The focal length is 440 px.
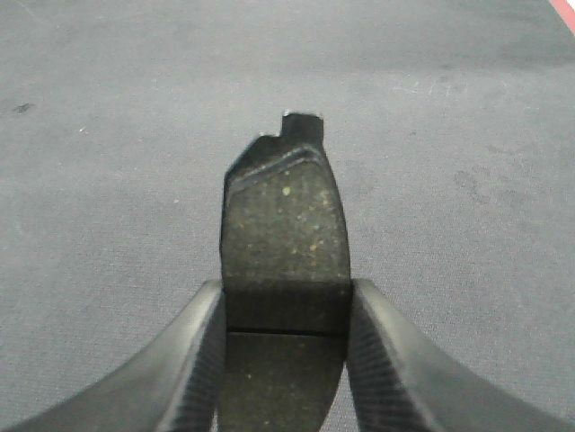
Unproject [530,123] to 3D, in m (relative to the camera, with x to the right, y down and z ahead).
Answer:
(0.259, -0.082, 0.477)

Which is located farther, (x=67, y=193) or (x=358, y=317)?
(x=67, y=193)

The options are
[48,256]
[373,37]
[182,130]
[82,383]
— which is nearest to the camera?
[82,383]

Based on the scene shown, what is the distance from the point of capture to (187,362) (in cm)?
8.2

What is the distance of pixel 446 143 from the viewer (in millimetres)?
462

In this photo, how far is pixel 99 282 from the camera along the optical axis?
36.3 centimetres

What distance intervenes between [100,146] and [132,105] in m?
0.081

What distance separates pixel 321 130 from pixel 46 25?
0.775 m

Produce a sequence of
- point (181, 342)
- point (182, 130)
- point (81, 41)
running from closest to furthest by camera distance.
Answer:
point (181, 342) → point (182, 130) → point (81, 41)

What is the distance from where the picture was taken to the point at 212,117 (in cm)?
52.1

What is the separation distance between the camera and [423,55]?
597mm

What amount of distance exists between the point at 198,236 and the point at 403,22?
0.481 m

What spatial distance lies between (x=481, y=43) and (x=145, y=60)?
0.462 meters

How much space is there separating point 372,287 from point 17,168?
0.473m

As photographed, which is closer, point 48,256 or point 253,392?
point 253,392

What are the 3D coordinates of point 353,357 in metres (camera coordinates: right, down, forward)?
(0.017, 0.040, 0.113)

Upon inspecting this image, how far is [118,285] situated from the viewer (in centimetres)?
35.9

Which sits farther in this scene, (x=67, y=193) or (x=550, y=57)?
(x=550, y=57)

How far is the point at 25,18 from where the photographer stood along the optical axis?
2.519 ft

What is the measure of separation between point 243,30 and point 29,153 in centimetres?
35.7

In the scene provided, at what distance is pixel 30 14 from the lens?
77.6 centimetres

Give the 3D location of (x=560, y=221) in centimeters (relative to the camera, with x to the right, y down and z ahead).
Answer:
(23.0, 1.7, 37.8)

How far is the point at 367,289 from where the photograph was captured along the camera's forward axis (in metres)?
0.114
